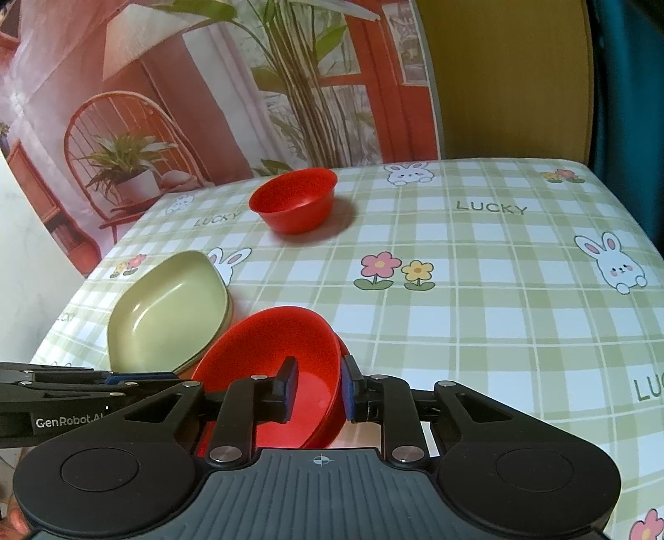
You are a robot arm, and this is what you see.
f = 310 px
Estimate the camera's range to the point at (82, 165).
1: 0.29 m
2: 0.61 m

2

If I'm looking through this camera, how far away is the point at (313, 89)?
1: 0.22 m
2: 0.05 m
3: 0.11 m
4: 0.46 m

4

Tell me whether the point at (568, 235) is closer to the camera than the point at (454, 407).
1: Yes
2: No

2

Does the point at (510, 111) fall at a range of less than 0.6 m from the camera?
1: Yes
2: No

1

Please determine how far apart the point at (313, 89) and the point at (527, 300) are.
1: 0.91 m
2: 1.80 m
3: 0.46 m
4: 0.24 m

3

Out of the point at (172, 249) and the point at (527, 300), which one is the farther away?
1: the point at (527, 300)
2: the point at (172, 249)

2

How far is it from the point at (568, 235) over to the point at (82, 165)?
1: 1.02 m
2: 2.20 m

1

